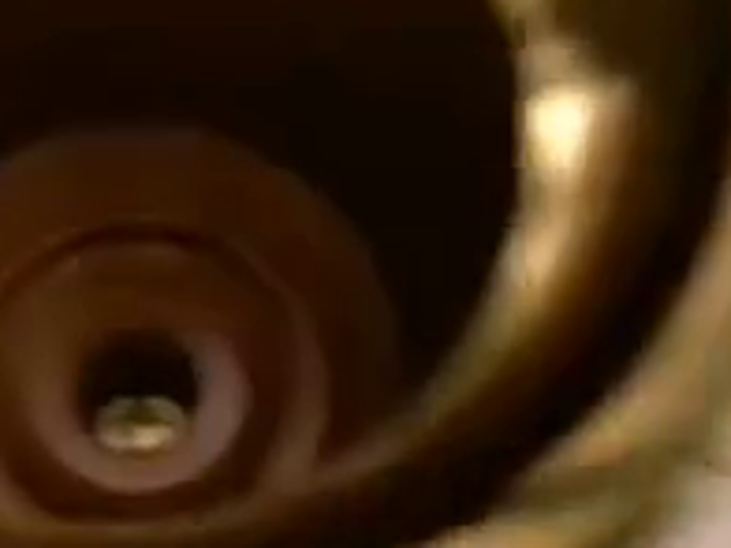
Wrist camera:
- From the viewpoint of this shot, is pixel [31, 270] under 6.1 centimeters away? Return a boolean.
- false
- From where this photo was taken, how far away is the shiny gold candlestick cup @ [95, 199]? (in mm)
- 101 millimeters
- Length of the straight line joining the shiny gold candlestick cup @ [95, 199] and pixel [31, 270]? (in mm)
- 8 millimeters
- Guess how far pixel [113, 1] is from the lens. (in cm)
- 9.9 centimeters
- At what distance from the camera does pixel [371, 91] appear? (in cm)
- 9.9 centimeters
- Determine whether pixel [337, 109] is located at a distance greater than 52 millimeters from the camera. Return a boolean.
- true
